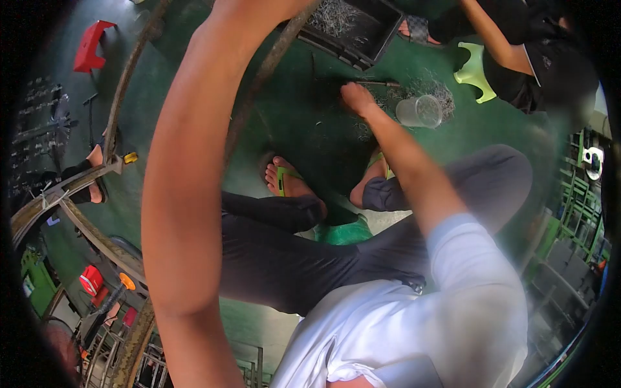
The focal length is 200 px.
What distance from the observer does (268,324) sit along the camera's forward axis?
892 millimetres

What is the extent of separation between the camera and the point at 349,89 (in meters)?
0.475

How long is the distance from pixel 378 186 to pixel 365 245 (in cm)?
19.8

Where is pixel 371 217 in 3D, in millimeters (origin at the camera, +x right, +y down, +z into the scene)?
(218, 97, 730)

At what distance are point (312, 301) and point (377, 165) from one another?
44.3 cm

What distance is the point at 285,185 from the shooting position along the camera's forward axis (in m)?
0.595

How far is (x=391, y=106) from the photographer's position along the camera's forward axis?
0.593 m

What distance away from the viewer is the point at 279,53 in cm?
38.4

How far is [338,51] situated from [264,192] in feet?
1.651

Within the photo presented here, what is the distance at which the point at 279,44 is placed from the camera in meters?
0.370

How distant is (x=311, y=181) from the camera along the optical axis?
63.0 cm

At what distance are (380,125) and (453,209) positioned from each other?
257 millimetres

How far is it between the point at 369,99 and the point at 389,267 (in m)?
0.418

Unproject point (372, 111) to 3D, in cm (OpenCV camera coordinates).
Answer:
(14.3, -19.7, 44.4)

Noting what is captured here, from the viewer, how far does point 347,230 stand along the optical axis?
60.6 centimetres

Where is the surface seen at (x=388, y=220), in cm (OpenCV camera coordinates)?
(30.2, 11.3, 75.4)

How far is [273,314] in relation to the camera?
89.3 centimetres

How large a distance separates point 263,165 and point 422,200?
1.533ft
